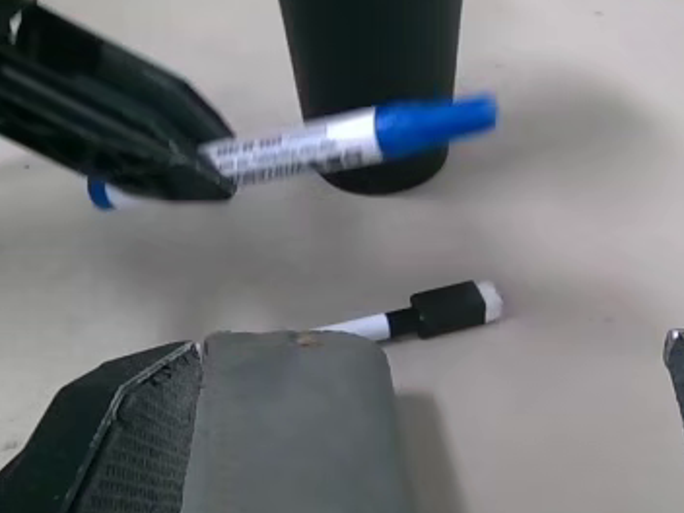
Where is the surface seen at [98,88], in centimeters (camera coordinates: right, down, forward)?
(-7.2, -5.0, 23.5)

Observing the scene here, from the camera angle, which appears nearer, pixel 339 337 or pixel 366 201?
pixel 339 337

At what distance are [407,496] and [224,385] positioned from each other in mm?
59

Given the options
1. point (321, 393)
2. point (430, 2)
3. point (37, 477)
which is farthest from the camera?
point (430, 2)

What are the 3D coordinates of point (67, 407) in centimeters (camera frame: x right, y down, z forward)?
(-2.7, 1.5, 7.5)

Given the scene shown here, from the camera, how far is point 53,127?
0.217 meters

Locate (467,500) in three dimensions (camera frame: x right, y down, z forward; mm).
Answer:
(34, 67, 205)

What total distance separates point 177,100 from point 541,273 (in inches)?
5.32

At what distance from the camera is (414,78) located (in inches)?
11.62

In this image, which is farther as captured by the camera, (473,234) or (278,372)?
(473,234)

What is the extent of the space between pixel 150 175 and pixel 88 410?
16.6 cm

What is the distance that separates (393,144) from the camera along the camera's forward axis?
0.757ft

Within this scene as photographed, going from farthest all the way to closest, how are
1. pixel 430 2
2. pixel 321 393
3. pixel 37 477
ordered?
pixel 430 2 → pixel 321 393 → pixel 37 477

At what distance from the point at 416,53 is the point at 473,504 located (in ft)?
0.539

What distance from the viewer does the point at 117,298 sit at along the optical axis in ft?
0.910

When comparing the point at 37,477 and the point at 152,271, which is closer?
the point at 37,477

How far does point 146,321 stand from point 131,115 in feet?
0.244

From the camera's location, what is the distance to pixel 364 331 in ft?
0.817

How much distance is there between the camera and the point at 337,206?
30.6 cm

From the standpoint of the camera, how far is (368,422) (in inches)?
7.89

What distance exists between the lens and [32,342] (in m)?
0.267

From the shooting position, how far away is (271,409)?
7.97 inches

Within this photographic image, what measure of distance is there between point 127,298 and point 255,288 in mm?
46
